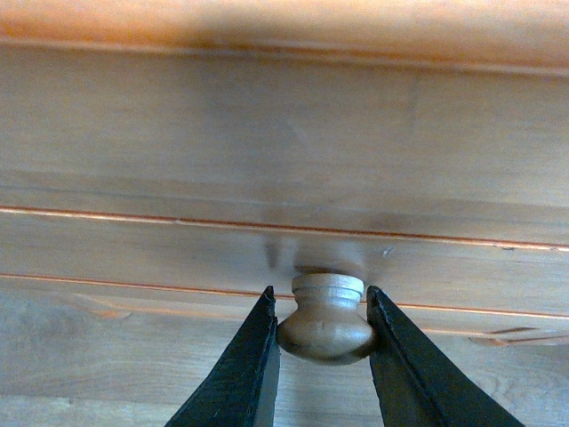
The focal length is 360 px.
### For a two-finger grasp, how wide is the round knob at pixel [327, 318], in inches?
0.7

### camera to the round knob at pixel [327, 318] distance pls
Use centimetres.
8.1

